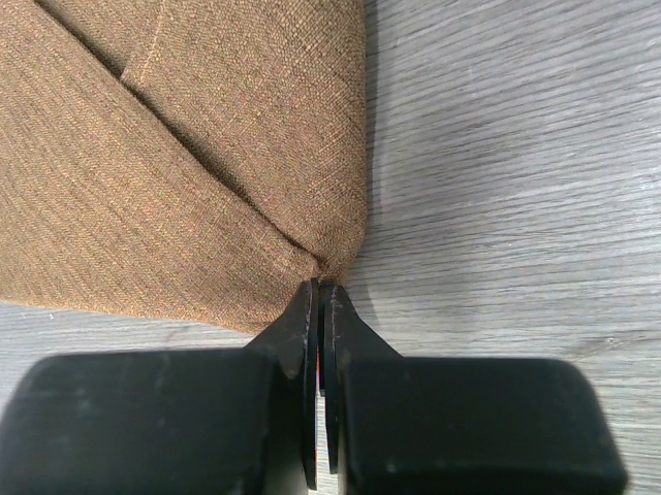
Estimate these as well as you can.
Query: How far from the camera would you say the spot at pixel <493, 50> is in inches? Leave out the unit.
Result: 4.3
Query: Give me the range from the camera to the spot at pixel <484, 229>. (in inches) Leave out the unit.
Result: 5.1
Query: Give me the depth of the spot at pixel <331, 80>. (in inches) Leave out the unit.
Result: 4.9
